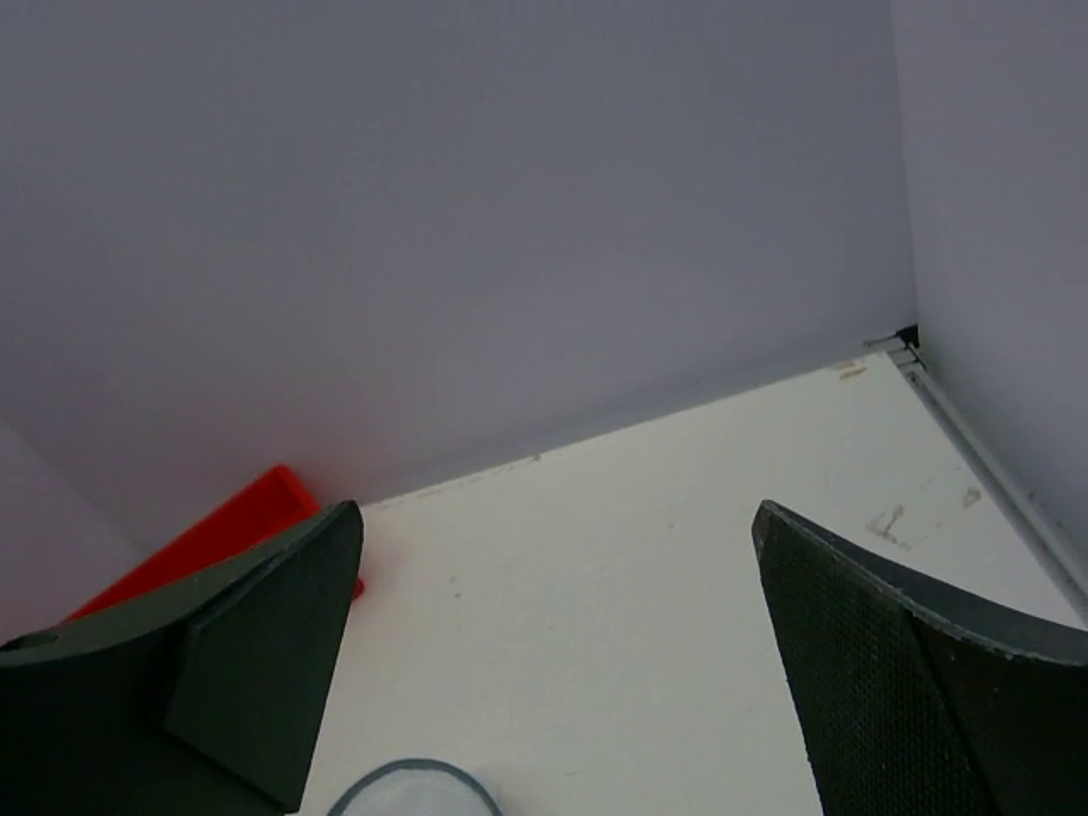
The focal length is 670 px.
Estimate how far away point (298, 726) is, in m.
0.115
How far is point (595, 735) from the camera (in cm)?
55.3
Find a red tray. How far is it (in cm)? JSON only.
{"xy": [221, 519], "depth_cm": 93.9}
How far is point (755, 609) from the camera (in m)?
0.589
